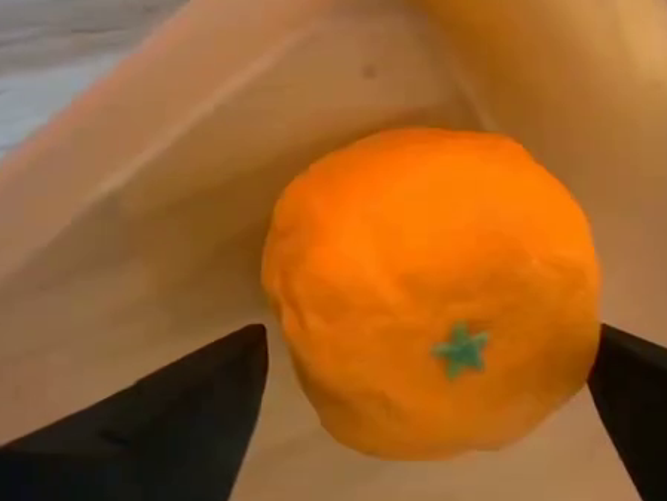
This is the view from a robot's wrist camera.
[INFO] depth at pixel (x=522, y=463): 0.172m
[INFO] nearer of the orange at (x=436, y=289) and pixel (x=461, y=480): the orange at (x=436, y=289)
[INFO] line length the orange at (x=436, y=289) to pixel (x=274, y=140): 0.062m
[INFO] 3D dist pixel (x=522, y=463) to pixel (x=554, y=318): 0.115m
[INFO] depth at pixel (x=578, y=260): 0.082m
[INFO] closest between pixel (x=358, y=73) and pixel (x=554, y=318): pixel (x=554, y=318)
